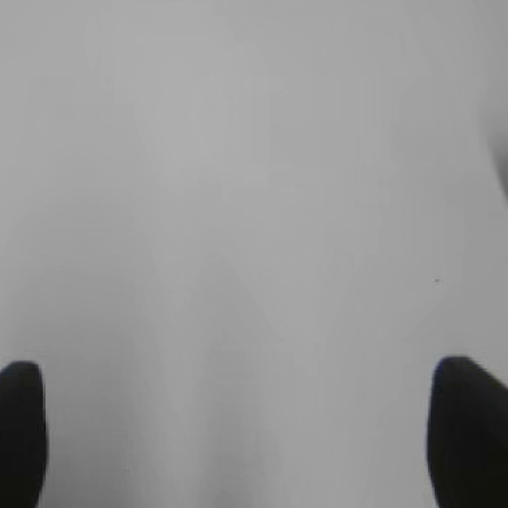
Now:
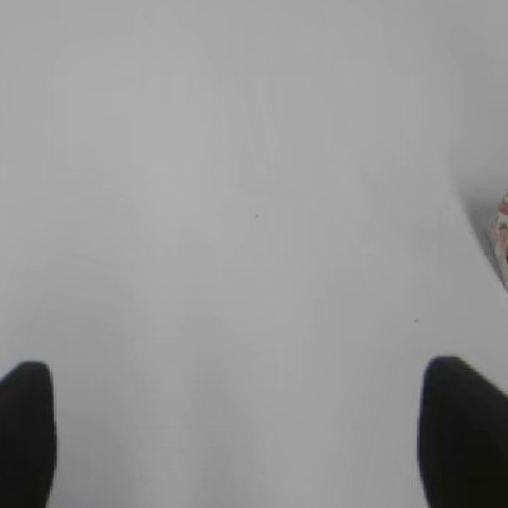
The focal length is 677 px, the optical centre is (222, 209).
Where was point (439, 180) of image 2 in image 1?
[470, 129]
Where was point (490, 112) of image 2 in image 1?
out of view
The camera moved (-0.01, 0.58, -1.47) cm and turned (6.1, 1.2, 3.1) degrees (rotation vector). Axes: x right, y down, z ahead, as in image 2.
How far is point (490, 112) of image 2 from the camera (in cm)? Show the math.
Match in image 1: out of view, so can't triangulate
Depth ≈ 37.8 cm
